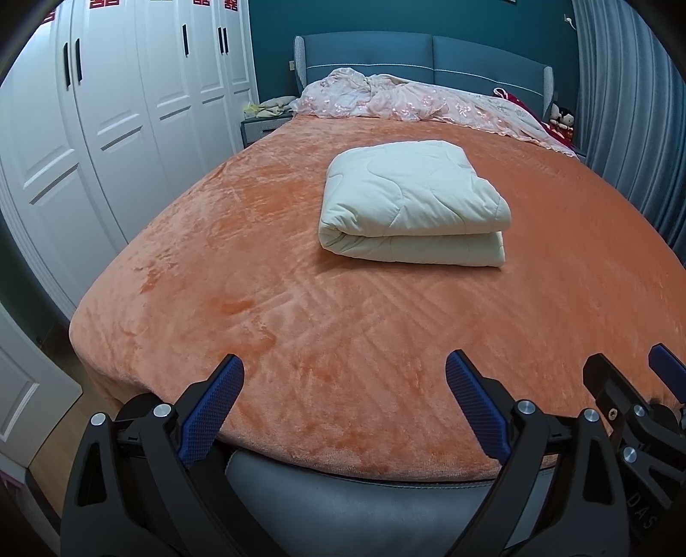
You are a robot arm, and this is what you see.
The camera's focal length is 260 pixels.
(1) Could you estimate how far the bed at (299, 342) is from the camera? Tell me briefly.
Solution: The bed at (299, 342) sits about 26.5 centimeters away.
(2) How far is the quilt at (411, 205) from me, looking through this camera? Tell me briefly.
Solution: 30.9 centimeters.
(3) How far does the spot at (235, 86) lie from the point of view of this shot? Tell me briefly.
Solution: It's 147.1 centimeters away.
(4) Please give distance of the quilt at (411, 205) from the bed at (299, 342). Tell me briefly.
Solution: 20.7 centimeters or so.
(5) Which of the spot at (277, 212) and the spot at (227, 477) is at the greater distance from the camera? Tell me briefly.
Solution: The spot at (277, 212) is the farther one.
